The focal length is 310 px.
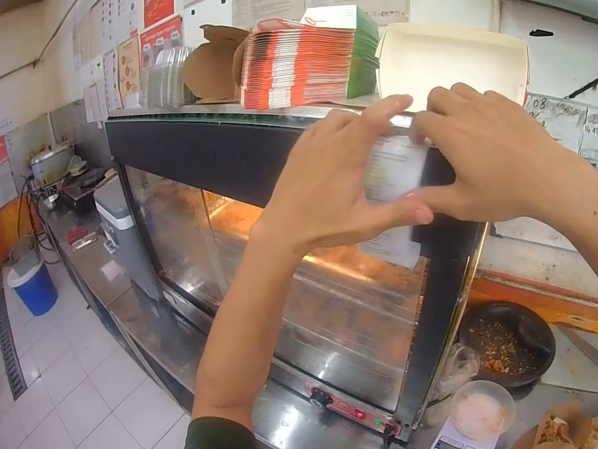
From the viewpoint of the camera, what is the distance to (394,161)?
25.9 cm

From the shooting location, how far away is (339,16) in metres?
0.400

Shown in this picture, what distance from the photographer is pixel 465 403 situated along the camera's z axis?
0.568 m

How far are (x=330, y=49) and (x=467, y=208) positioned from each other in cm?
28.0

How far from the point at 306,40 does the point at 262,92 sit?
7.9 cm

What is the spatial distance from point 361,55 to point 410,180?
0.266 meters

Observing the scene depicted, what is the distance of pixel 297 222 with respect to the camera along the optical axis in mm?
239

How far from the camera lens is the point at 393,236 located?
0.270 metres

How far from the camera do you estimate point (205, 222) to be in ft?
1.849

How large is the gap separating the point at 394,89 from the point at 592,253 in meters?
0.341

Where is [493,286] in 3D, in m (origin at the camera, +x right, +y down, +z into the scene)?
(0.573, 0.191, 0.793)

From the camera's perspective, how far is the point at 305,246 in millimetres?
241

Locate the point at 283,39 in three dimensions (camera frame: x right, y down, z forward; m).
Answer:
(-0.027, -0.209, 0.315)

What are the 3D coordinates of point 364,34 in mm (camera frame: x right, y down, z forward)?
(88, -291, 409)

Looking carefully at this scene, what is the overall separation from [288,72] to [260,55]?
41 mm

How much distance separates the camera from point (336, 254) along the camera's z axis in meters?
0.548

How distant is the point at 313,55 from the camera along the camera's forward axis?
12.93 inches
